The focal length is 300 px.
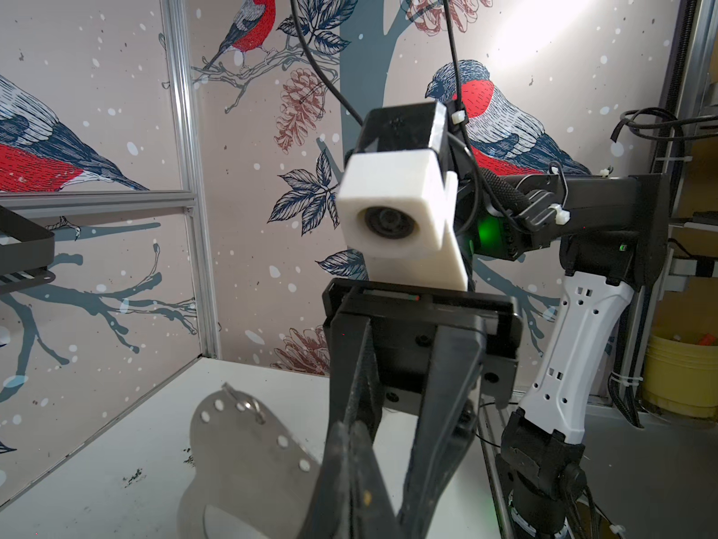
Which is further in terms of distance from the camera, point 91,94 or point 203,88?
point 203,88

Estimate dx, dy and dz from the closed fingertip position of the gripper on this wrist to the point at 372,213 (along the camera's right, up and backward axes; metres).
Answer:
(0.010, 0.068, -0.016)

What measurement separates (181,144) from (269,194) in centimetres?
25.8

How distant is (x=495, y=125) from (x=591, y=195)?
1.177 feet

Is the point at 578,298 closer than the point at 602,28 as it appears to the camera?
Yes

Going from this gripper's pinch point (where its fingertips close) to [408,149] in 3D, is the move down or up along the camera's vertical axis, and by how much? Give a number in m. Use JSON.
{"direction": "up", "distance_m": 0.085}

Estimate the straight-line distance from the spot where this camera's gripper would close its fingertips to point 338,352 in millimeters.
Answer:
48

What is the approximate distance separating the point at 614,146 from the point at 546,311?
1.051 ft

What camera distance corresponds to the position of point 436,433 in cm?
11.4

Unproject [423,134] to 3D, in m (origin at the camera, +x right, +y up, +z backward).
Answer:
(0.021, 0.042, -0.100)

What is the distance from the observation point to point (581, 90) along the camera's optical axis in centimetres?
56.9

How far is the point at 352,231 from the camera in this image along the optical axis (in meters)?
0.12

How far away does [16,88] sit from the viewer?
44.9 cm

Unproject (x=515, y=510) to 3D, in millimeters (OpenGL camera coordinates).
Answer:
(213, -309, -432)

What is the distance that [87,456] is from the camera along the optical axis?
52.3 cm

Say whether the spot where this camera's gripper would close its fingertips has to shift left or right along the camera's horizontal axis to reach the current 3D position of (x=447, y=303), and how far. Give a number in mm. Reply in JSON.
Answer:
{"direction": "right", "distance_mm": 50}

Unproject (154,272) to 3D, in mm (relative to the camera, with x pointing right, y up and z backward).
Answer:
(-496, -7, -710)

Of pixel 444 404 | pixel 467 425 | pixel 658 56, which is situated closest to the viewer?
pixel 444 404

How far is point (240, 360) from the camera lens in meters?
0.90

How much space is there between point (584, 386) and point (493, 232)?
287 mm

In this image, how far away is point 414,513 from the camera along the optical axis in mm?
100

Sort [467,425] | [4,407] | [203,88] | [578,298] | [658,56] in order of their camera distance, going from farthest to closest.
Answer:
[203,88]
[658,56]
[4,407]
[578,298]
[467,425]

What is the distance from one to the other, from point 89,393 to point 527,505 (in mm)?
780

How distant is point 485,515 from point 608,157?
2.024 ft

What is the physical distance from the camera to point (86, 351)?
0.58 metres

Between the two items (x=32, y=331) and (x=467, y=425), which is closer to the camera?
(x=467, y=425)

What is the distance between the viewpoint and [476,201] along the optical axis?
8.57 inches
